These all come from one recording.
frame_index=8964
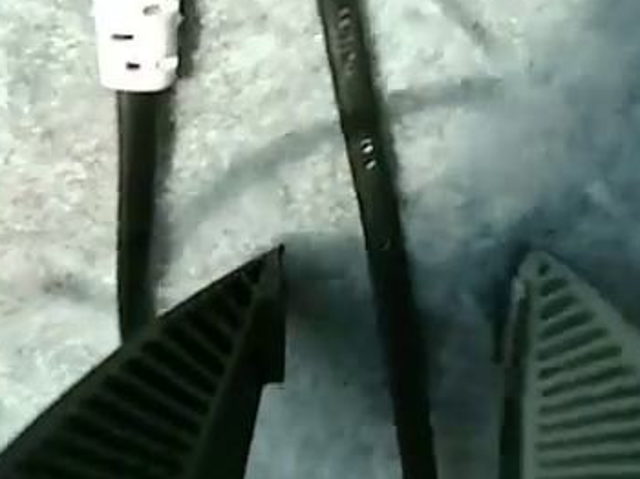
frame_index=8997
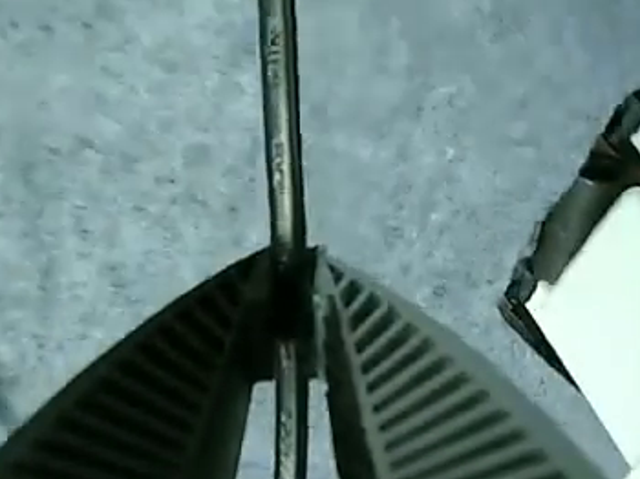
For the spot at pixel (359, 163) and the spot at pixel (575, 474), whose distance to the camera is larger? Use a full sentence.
Between the spot at pixel (359, 163) and the spot at pixel (575, 474), the greater distance from the camera belongs to the spot at pixel (359, 163).
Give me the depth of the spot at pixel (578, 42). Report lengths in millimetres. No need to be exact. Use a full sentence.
Looking through the camera, the spot at pixel (578, 42) is about 179 millimeters away.
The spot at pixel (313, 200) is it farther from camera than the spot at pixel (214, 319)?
Yes.
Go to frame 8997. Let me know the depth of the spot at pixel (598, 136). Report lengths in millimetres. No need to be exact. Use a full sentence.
The spot at pixel (598, 136) is at a depth of 196 millimeters.
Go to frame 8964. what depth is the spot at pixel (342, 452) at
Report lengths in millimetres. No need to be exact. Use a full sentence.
The spot at pixel (342, 452) is at a depth of 134 millimeters.
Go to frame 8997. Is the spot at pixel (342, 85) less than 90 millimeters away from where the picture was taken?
No.
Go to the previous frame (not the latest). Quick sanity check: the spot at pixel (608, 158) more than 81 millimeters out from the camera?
Yes.
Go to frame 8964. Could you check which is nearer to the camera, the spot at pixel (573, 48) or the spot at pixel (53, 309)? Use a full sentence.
Looking at the spot at pixel (573, 48) and the spot at pixel (53, 309), what sits nearer the lens is the spot at pixel (573, 48).
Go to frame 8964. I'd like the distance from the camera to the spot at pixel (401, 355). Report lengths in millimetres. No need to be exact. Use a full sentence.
The image puts the spot at pixel (401, 355) at a depth of 120 millimeters.
